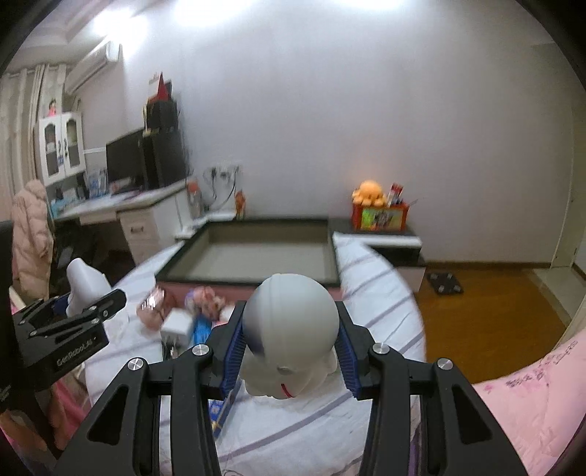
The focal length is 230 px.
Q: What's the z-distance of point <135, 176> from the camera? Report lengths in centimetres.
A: roughly 134.5 centimetres
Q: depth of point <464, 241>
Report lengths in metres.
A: roughly 1.418 metres
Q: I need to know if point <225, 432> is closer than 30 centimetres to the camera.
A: yes
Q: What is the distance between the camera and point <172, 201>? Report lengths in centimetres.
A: roughly 124.9 centimetres
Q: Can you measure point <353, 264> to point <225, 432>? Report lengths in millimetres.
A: roughly 350 millimetres
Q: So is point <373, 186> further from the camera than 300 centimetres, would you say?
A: no
